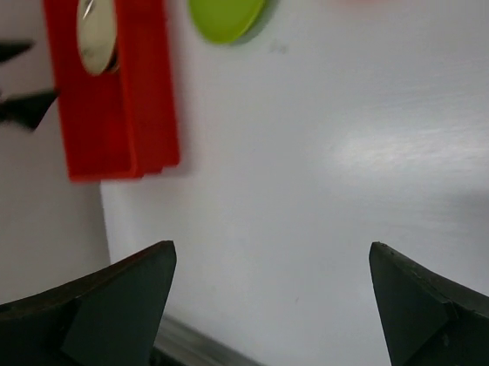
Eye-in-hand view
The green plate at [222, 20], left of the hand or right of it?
Left.
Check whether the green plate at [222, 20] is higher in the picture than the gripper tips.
Yes.
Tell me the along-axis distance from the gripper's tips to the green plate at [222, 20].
About 337 mm.
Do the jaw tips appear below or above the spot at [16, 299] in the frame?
Above.
